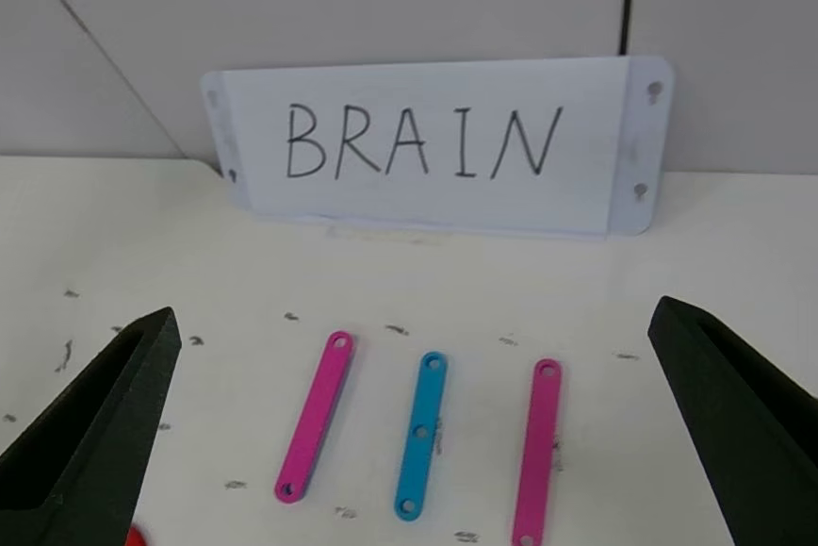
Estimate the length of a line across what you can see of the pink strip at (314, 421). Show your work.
Physical size ≈ 13.1 cm
Edges: (285, 503), (346, 332)
Apparent size = √((346 - 285)² + (503 - 332)²) = 182 px
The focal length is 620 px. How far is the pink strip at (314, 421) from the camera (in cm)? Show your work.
Distance = focal length · physical size / apparent size = 620 · 13.1 / 182 = 44.6 cm
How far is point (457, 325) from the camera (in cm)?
45.0
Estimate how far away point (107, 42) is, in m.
0.49
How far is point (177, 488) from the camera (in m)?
0.46
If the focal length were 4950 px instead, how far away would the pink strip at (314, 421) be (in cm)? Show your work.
Distance = focal length · physical size / apparent size = 4950 · 13.1 / 182 = 356.3 cm
